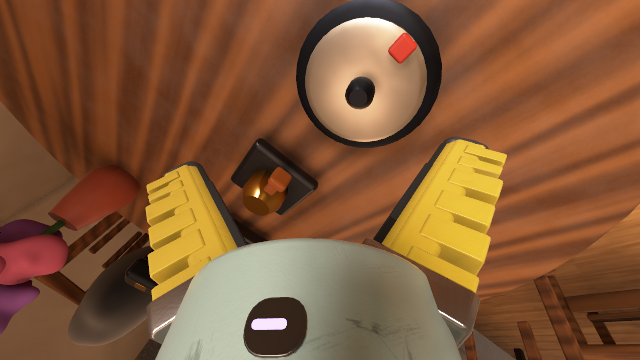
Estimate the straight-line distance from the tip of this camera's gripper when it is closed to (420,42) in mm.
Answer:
148

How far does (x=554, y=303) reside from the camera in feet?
2.267

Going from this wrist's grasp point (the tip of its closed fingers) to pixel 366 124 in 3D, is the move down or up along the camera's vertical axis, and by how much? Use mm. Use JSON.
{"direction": "up", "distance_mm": 54}

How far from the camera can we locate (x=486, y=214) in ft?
0.216

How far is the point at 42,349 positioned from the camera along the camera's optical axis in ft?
5.290

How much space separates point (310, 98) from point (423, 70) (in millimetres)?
106

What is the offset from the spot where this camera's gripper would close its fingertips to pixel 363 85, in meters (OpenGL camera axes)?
(0.038, 0.078, -0.077)

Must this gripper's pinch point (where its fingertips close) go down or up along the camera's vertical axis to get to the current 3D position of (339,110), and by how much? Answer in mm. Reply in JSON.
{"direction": "up", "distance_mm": 68}

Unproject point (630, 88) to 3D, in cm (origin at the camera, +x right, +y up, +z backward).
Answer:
(25.5, 7.5, -18.7)

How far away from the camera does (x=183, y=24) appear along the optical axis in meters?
0.256

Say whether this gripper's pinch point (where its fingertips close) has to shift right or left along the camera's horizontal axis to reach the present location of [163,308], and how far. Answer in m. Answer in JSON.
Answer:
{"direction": "left", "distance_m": 0.037}

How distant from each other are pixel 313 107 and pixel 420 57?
10.6 cm

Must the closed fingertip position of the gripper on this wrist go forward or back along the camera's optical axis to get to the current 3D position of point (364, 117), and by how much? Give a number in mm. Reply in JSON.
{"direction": "forward", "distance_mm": 111}

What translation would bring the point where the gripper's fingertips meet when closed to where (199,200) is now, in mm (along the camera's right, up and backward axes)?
(-46, -11, 31)

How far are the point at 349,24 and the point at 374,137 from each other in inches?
4.11

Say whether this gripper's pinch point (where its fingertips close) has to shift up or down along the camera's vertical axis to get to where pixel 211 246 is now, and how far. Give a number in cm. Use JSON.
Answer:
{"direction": "down", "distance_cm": 2.3}

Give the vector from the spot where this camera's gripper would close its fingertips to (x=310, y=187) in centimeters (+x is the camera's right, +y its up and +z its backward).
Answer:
(-1.3, -1.4, -20.9)

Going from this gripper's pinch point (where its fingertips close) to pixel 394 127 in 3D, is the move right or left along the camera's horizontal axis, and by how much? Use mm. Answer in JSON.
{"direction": "right", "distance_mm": 75}

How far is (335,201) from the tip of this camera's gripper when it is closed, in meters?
0.261

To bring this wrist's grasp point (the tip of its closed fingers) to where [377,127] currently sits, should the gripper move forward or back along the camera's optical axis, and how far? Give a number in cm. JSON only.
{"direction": "forward", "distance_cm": 11.4}
